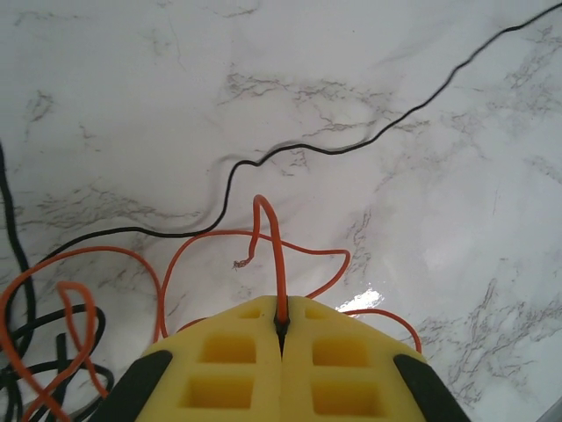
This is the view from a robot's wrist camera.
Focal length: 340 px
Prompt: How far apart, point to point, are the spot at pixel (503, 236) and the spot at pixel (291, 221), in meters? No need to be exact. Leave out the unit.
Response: 0.15

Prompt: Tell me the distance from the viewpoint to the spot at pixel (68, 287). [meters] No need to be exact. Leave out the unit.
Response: 0.14

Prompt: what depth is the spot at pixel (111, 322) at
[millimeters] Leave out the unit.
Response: 144

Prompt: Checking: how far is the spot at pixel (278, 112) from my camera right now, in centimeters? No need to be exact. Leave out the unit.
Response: 18

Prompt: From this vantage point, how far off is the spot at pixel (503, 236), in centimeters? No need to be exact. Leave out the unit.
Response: 22

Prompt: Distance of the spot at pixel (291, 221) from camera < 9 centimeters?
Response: No

